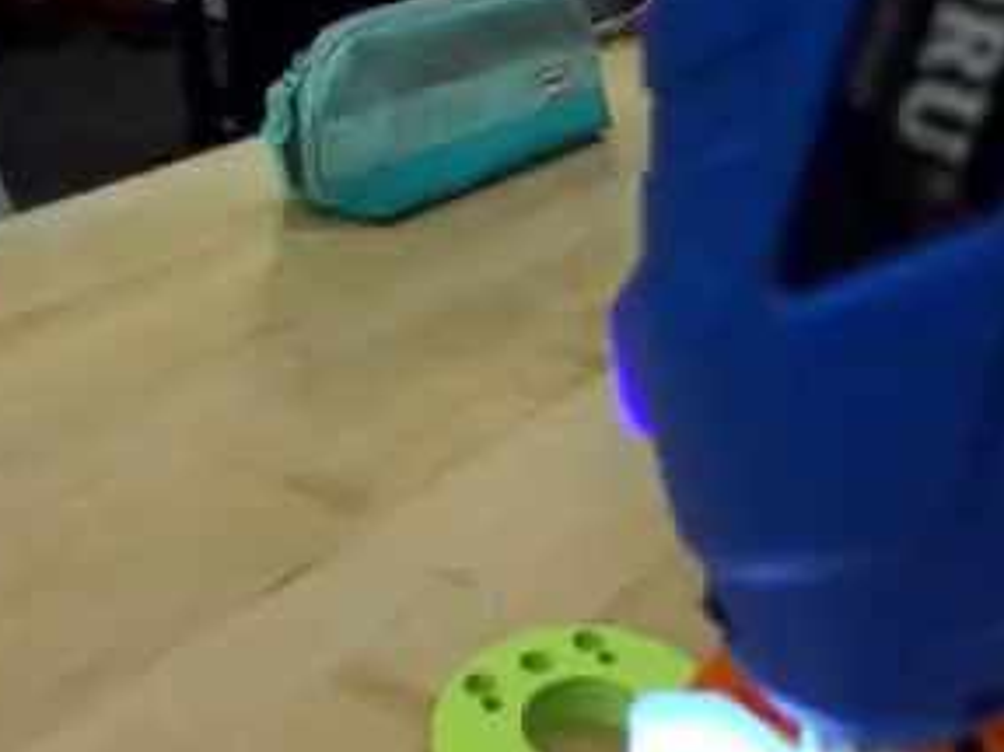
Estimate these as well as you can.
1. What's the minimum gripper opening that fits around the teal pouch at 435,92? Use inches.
3.7 inches.
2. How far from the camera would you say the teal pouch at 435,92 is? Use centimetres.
64.0 centimetres.
